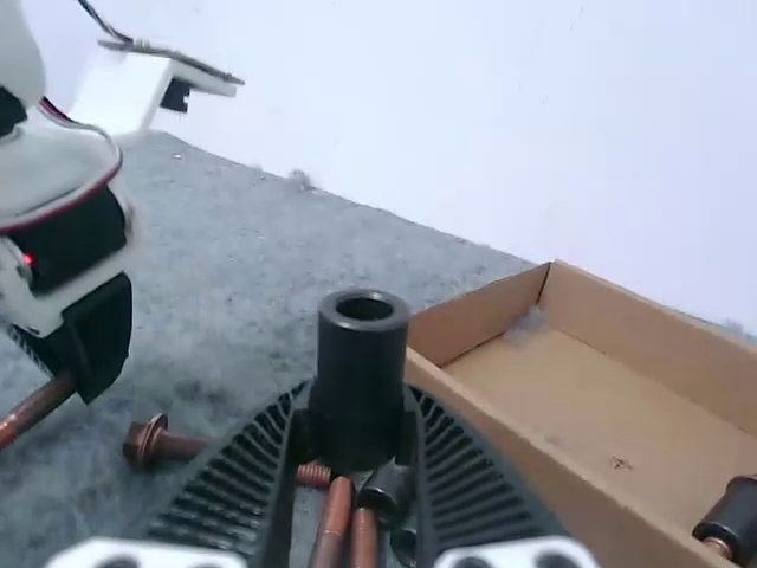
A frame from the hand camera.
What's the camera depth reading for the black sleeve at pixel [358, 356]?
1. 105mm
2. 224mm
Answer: 1
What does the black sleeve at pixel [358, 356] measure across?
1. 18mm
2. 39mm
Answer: 1
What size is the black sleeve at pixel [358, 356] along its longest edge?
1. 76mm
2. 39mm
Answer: 2
